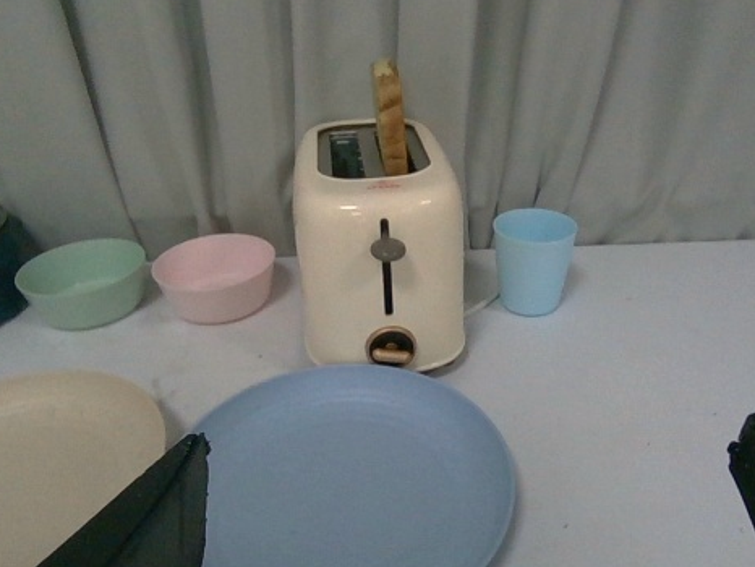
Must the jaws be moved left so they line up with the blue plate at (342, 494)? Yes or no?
yes
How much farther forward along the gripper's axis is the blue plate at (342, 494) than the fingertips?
roughly 22.8 centimeters
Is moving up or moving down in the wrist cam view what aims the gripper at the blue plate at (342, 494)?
down
